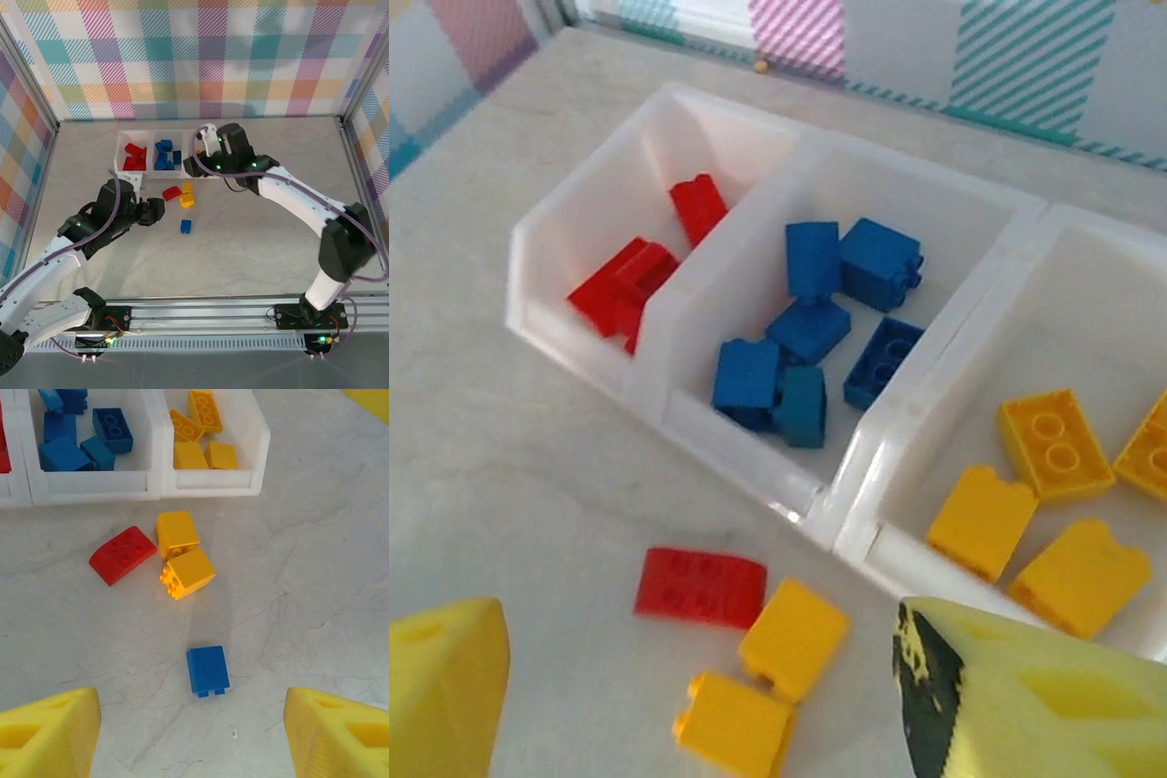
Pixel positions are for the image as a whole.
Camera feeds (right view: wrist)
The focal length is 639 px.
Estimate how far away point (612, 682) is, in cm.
30.6
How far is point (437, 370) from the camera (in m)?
0.437
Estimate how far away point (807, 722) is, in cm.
27.7
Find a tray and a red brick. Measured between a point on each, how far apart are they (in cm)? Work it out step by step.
Tray: pixel (539, 243), depth ≈ 37.7 cm
Red brick: pixel (699, 585), depth ≈ 29.8 cm
Gap across the image ≈ 20.2 cm
Depth gap = 37.7 − 29.8 = 7.9 cm
Total distance = √(gap across the image² + depth gap²) = √(20.2² + 7.9²) = 21.7 cm
